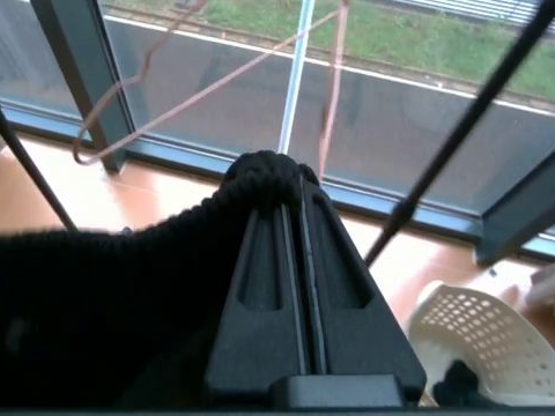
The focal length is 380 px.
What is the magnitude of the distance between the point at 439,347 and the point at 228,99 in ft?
3.577

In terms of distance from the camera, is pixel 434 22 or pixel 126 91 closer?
pixel 434 22

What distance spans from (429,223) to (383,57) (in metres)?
0.668

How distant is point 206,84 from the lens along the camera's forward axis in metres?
1.219

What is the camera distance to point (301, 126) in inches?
50.09

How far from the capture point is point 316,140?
131.0cm

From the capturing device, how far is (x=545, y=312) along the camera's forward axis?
53.97 inches

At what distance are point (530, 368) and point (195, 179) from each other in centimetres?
125.0

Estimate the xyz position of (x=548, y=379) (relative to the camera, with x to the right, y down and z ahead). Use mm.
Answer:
(716, 455, 1011)

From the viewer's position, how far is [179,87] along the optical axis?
4.113 feet

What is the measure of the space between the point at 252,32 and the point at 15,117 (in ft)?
3.664

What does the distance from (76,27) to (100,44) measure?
11.5 cm

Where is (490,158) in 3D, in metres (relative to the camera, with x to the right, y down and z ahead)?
(0.675, -0.156, 1.208)

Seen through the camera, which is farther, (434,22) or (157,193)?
(157,193)

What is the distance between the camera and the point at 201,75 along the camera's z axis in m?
1.189

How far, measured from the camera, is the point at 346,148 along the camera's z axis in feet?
4.271

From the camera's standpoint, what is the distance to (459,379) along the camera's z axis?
1213 mm

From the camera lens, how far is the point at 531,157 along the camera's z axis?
46.23 inches

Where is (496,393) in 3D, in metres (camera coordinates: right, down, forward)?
(0.658, 0.559, 1.144)

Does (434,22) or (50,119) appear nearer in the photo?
(434,22)

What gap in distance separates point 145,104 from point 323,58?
69.3cm
